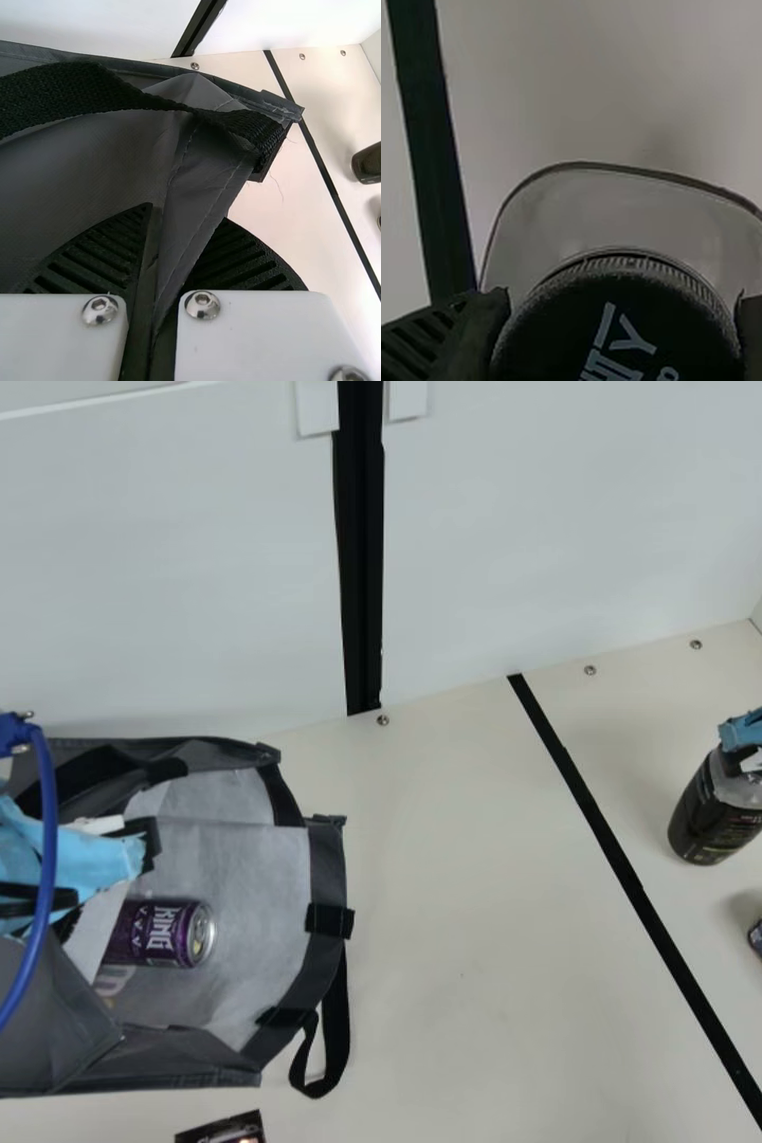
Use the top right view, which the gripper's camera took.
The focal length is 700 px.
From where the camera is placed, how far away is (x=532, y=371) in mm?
100

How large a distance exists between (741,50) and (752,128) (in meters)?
0.03

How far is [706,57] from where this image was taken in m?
0.28

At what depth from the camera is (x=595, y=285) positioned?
0.320 ft

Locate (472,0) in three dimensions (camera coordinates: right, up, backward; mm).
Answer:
(-37, 73, -290)

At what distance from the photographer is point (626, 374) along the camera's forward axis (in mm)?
98

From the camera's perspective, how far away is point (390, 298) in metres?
0.29

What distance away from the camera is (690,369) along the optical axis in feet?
0.32

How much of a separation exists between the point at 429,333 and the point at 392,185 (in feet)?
0.63

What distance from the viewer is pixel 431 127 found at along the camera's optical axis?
292 millimetres

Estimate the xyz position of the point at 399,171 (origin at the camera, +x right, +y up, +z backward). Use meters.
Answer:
(-0.068, 0.007, -0.294)

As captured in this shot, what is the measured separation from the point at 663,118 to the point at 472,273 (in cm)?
9.9

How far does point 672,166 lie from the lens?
11.00 inches

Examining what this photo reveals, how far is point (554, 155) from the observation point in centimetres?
28.6

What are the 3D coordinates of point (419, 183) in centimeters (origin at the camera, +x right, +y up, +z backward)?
(-6.0, 0.2, -29.3)
